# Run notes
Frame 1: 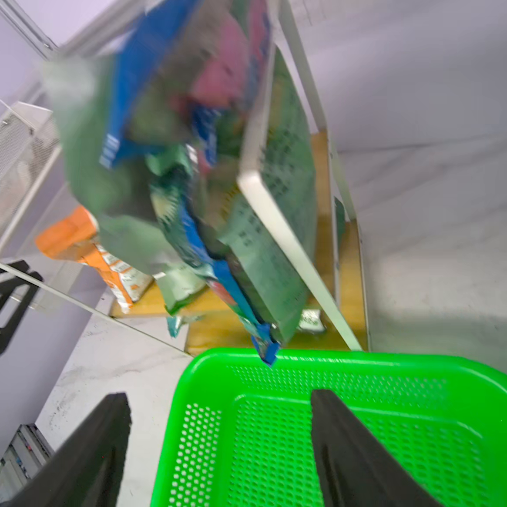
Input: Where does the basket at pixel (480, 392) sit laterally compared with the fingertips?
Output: 234 mm right
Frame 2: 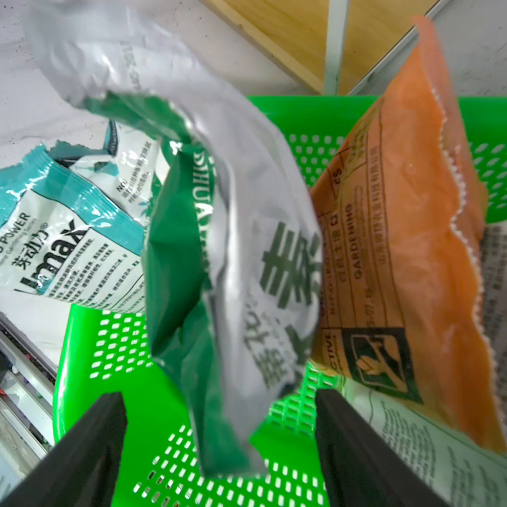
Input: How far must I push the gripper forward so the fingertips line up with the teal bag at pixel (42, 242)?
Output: 73 mm
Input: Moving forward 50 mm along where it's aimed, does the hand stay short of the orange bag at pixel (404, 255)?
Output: Nope
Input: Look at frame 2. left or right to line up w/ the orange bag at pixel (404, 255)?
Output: Right
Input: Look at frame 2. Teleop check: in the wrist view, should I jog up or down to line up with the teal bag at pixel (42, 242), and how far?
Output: 19 mm up
